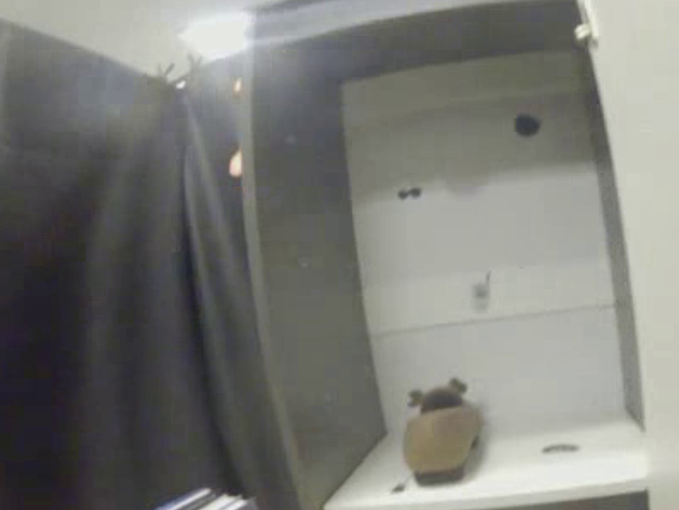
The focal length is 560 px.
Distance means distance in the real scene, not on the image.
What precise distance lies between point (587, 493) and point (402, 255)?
450 millimetres

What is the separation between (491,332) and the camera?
72.6 centimetres

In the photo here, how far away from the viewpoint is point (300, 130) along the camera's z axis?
2.082 ft

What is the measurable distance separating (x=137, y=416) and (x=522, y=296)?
0.682 meters

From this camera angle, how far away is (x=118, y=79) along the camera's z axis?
3.387 ft

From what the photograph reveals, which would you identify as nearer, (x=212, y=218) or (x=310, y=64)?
(x=310, y=64)

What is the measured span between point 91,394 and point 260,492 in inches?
14.97

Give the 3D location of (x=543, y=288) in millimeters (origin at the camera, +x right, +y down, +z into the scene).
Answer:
(268, 47, 710)

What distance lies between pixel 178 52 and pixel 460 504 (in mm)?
1220

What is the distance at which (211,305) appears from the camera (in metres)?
1.008

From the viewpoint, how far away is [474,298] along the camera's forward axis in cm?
73.9

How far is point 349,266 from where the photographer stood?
746 mm

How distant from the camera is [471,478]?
1.661 feet

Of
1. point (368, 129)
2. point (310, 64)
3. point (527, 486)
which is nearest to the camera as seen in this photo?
point (527, 486)

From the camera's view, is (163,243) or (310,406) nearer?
(310,406)

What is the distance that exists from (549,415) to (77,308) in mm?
781

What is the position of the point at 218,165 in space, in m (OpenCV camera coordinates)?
(-0.247, -0.209, 1.090)

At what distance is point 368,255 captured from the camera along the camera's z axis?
0.793 m

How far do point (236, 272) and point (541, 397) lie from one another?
22.90 inches

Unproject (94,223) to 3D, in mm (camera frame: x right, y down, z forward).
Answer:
(-445, -90, 946)

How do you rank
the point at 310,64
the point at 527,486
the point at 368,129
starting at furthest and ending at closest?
the point at 368,129, the point at 310,64, the point at 527,486

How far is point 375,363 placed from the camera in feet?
2.540
